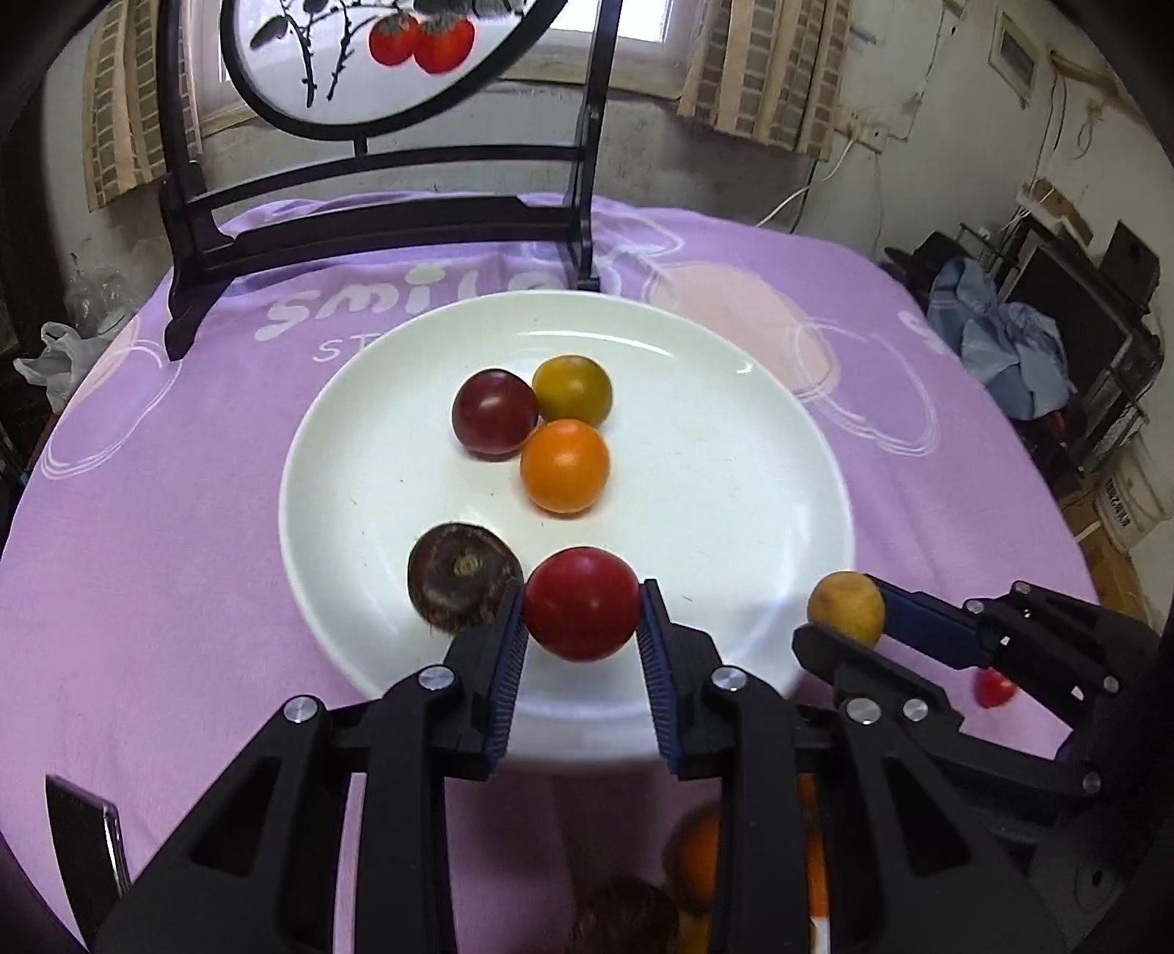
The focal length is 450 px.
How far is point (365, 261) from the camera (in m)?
0.317
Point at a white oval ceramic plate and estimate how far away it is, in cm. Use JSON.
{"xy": [723, 501], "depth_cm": 21.4}
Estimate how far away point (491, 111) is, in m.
0.657
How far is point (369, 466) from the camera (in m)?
0.197
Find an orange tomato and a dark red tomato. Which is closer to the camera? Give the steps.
Orange tomato: at (564, 455), depth ~ 17.7 cm
Dark red tomato: at (580, 604), depth ~ 10.4 cm
Depths: 10.4 < 17.7
Closer to the camera: dark red tomato
